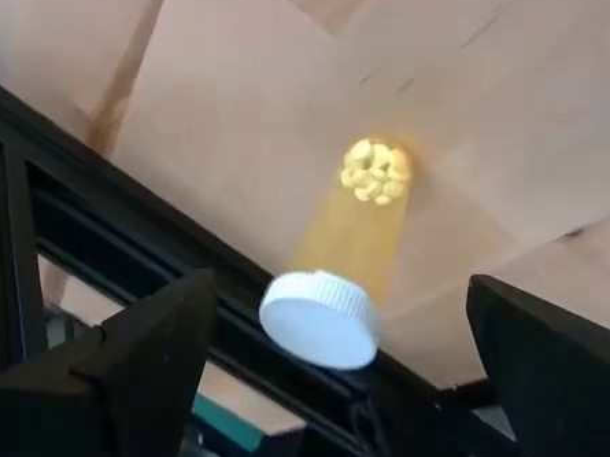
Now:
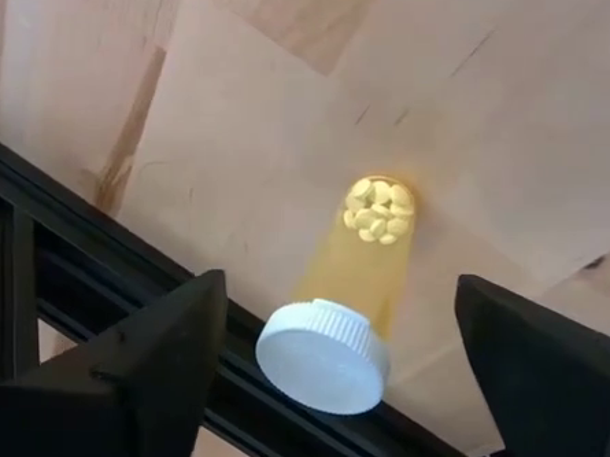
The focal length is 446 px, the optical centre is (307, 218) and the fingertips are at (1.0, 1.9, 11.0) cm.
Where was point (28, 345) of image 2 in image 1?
[31, 286]
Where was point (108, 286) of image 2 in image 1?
[105, 226]
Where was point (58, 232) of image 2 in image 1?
[52, 173]
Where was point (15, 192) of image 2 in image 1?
[4, 129]
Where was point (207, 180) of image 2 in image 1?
[205, 127]
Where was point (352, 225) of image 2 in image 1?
[349, 184]
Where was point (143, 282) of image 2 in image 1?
[139, 224]
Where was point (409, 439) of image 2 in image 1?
[387, 372]
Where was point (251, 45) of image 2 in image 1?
out of view
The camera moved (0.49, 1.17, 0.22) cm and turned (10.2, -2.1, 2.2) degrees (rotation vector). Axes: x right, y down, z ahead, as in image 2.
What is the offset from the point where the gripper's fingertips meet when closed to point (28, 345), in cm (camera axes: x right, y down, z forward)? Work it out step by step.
Match in image 1: (31, 286)
Lens distortion: small
Without the rotation = (31, 286) rotated by (-10.2, 2.1, -2.2) degrees = (45, 379)
Shift in y = 379 - 345 = 34 px
Pixels from centre = 379 - 218 = 161 px
Depth = (focal length * move down - pixels from centre * move ahead) / shift = (446 * 1.17 - 161 * 0.22) / 34 = (521.82 - 35.42) / 34 = 486.4 / 34 = 14.3 cm
Right of the camera ~ -9.1 cm
Down from the camera ~ 4.1 cm
Offset = (right, down, depth) - fingertips = (-9.1, 4.1, 14.3) - (1.0, 1.9, 11.0) = (-10.1, 2.2, 3.3) cm
Between the fingers? no
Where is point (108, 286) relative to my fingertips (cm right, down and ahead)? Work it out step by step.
Match in image 1: (105, 226)
Lens distortion: small
Without the rotation = (105, 226) rotated by (-10.2, 2.1, -2.2) degrees = (122, 313)
Shift in y = 313 - 286 = 27 px
Pixels from centre = 313 - 218 = 95 px
Depth = (focal length * move down - pixels from centre * move ahead) / shift = (446 * 1.17 - 95 * 0.22) / 27 = (521.82 - 20.9) / 27 = 500.92 / 27 = 18.6 cm
Right of the camera = (x - centre x) * depth / focal length = (108 - 307) * 18.6 / 446 = -8.3 cm
Down from the camera = (y - centre y) * depth / focal length = (286 - 218) * 18.6 / 446 = 2.8 cm
Offset = (right, down, depth) - fingertips = (-8.3, 2.8, 18.6) - (1.0, 1.9, 11.0) = (-9.3, 0.9, 7.6) cm
Between the fingers? no
